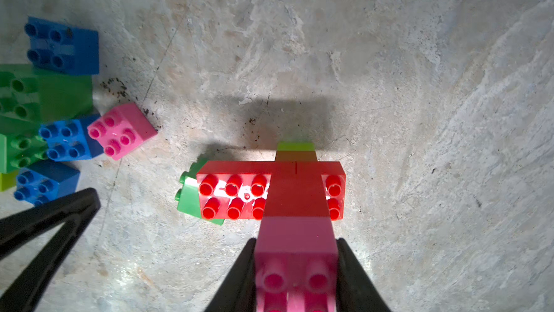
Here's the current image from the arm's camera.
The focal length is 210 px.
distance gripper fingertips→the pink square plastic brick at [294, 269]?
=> Approx. 1.6cm
